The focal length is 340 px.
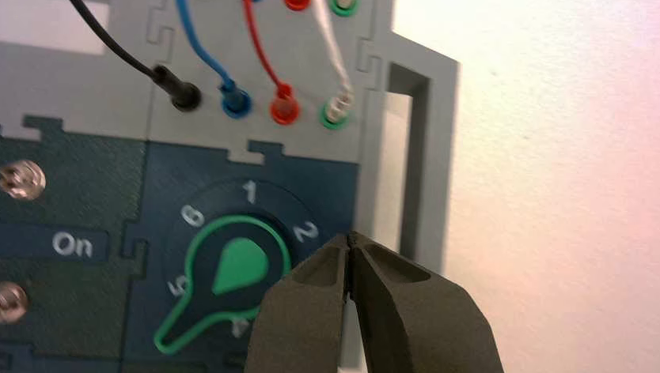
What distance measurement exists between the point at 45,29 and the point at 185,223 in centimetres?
11.2

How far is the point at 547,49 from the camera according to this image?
0.270m

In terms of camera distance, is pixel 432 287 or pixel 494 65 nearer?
pixel 432 287

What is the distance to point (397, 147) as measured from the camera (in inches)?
9.99

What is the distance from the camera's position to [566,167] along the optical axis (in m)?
0.267

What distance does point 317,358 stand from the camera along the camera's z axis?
0.228 ft

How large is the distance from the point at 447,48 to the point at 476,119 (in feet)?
0.198

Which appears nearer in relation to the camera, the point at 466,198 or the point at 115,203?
the point at 115,203

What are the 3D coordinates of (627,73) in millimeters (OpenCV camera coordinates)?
(245, -94, 276)

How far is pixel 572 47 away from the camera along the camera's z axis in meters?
0.272

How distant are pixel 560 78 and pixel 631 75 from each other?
0.204ft

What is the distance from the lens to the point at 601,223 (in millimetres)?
267

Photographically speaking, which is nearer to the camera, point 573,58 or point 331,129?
point 331,129

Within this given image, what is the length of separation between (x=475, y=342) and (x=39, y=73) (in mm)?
203

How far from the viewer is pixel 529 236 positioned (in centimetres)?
26.1

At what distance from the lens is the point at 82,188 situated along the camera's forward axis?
0.152 metres

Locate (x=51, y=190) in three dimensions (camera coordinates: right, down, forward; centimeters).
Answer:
(-12.6, 0.2, 15.1)
